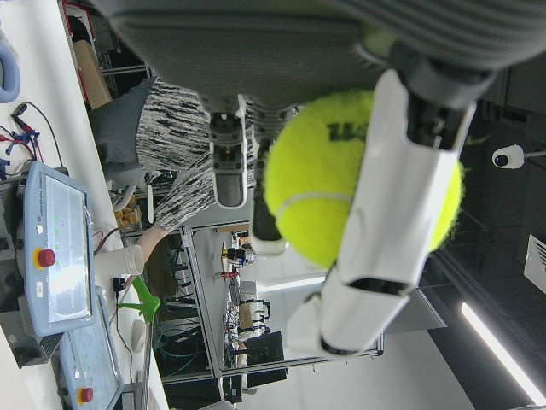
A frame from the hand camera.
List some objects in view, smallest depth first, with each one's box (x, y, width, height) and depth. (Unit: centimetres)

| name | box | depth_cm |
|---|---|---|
| blue tape roll | [0, 44, 20, 59] | 60.5 |
| white plastic cup | [94, 244, 51, 34] | 100.6 |
| green plastic clamp | [119, 276, 41, 47] | 119.3 |

